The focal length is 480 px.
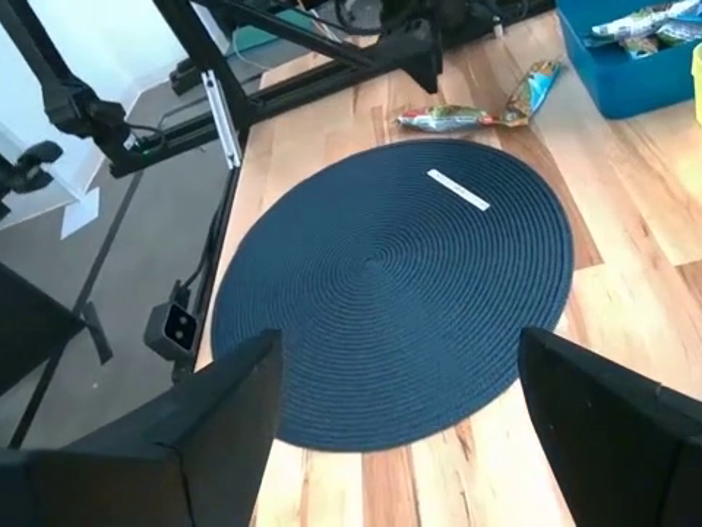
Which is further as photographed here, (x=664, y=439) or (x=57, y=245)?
(x=57, y=245)

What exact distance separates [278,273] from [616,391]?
473 mm

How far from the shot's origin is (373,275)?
1.542ft

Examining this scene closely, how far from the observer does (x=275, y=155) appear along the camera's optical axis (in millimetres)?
694

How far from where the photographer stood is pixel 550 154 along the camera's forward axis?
1.575ft

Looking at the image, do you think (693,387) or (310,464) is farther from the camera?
(310,464)

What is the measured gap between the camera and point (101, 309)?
2.078 meters

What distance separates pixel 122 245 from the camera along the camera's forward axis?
2.362 m

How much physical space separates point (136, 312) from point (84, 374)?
0.985 ft

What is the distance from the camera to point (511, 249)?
0.425 meters

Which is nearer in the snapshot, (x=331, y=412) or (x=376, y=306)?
(x=331, y=412)

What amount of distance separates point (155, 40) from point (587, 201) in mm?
3743

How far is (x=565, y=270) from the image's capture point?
1.282ft

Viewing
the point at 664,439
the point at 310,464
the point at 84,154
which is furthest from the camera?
the point at 84,154

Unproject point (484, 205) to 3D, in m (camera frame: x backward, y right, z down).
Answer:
(-0.471, 0.134, -0.058)

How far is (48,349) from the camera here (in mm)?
2020

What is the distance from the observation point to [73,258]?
2.466m

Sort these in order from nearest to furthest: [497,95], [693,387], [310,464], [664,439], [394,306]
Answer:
1. [664,439]
2. [693,387]
3. [310,464]
4. [394,306]
5. [497,95]

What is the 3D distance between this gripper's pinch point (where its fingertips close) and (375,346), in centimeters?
31.4

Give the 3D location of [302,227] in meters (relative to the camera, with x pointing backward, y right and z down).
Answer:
(-0.563, -0.058, -0.042)

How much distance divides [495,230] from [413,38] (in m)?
0.198

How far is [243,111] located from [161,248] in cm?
160.1

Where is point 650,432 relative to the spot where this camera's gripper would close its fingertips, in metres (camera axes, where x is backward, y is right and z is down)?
(0.046, 0.029, 0.004)

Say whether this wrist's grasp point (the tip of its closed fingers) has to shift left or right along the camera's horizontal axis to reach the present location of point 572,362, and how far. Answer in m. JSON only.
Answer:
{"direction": "right", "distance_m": 0.027}

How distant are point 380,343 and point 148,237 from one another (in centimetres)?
214.9

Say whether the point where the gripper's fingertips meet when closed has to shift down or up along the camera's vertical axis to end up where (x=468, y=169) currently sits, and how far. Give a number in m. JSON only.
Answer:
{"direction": "up", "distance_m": 0.121}

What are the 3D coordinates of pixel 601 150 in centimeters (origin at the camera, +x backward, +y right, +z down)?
(-45.8, 24.6, -11.1)
